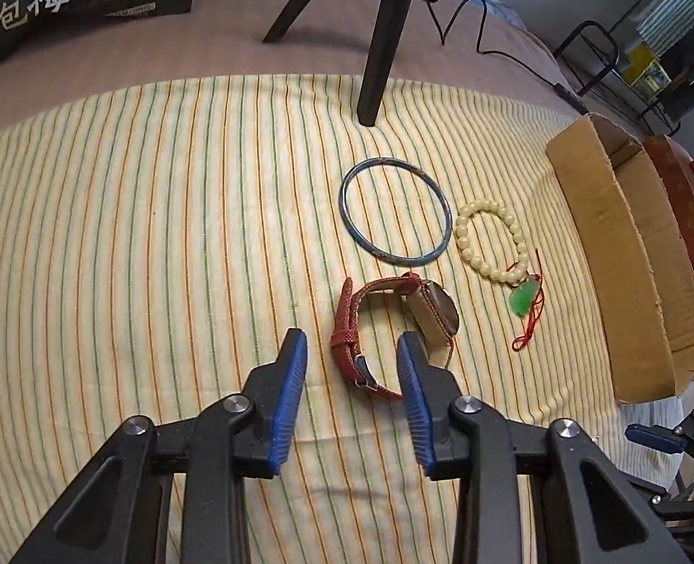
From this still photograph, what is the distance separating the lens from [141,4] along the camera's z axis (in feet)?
0.52

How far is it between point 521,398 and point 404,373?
0.12 m

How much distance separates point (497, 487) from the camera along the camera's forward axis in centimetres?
5.1

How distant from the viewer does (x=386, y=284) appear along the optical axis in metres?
0.15

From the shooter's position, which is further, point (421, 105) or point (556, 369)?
point (421, 105)

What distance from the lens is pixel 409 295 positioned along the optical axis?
0.16 m

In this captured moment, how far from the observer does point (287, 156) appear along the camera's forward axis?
0.17 m

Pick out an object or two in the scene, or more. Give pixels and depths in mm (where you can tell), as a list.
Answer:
- striped cloth [128,238]: 134 mm
- green pendant [523,299]: 195 mm
- cardboard box [616,260]: 204 mm
- red-strap watch [391,331]

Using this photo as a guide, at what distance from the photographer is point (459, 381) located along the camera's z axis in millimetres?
167

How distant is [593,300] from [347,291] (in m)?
0.22

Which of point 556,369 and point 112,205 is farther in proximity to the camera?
point 556,369

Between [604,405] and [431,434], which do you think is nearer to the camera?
[431,434]

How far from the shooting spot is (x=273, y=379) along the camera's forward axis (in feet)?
0.29

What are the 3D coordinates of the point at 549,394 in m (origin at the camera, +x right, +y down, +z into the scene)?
(0.133, 0.077, 0.186)

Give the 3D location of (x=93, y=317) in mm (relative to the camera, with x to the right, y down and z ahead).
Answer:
(-112, 18, 118)

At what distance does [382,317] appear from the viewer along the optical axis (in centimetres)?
16.4

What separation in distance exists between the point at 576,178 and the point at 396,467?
26.4 cm

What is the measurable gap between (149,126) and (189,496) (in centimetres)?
18.3
